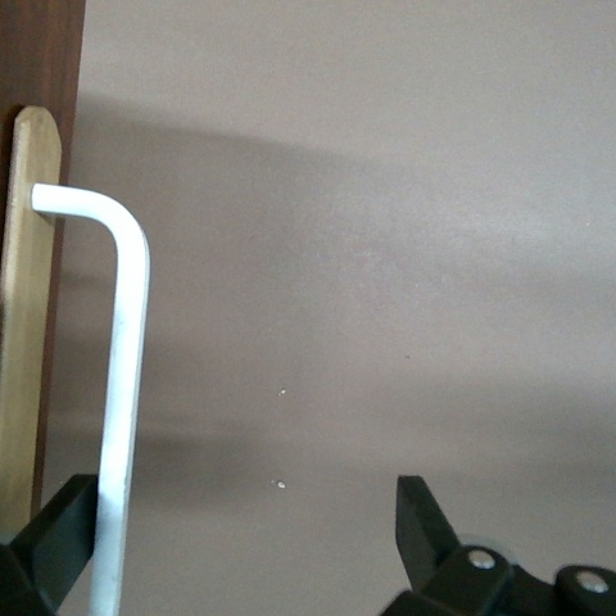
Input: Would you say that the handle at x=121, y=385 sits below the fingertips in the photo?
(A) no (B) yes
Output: (A) no
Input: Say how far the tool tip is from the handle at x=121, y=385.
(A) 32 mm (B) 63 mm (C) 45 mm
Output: (B) 63 mm
